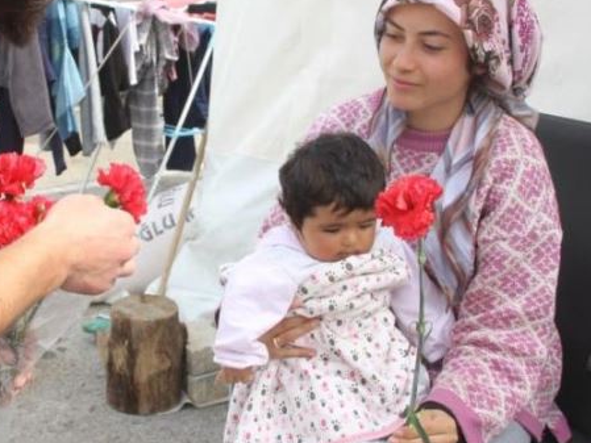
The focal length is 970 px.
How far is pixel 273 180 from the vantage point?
404 cm

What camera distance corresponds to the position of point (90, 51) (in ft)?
17.0

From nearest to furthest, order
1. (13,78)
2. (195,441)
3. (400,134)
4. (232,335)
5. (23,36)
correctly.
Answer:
1. (23,36)
2. (232,335)
3. (400,134)
4. (195,441)
5. (13,78)

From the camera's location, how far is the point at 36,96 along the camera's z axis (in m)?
4.59

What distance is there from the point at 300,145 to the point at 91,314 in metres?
2.47

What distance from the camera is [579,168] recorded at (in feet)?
8.75

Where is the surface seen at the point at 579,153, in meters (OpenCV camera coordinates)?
(0.75, -0.18, 2.68)

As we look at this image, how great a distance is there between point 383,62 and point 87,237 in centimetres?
134

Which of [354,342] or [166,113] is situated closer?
[354,342]

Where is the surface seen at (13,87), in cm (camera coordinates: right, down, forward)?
(-133, -63, 449)

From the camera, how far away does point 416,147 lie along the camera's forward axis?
2469 mm

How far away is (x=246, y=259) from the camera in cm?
221

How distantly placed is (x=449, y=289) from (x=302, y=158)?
510mm

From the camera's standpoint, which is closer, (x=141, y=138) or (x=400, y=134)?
(x=400, y=134)

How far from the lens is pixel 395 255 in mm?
2216

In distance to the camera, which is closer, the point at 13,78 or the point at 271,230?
the point at 271,230

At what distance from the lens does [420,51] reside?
2.33 metres

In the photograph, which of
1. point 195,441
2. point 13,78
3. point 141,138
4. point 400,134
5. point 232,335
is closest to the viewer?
point 232,335

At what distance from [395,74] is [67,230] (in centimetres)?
130

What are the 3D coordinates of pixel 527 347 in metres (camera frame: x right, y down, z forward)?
(0.50, 0.28, 2.22)

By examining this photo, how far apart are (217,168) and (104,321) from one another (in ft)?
2.76

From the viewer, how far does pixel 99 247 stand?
49.6 inches

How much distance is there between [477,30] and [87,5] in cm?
340
